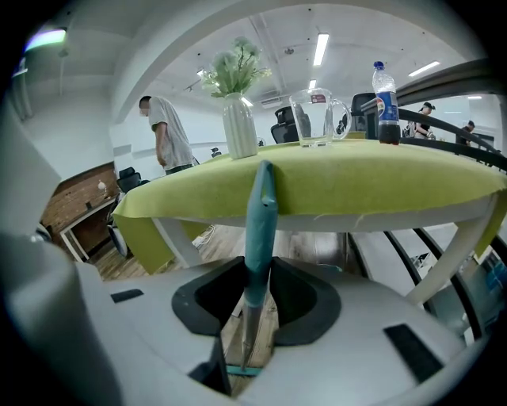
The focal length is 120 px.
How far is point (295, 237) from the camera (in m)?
1.021
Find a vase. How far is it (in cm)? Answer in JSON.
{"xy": [238, 121], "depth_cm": 19.1}
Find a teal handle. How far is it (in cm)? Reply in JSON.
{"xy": [263, 206], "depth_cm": 7.9}
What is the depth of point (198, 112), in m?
3.432
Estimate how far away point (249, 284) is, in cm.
9.3
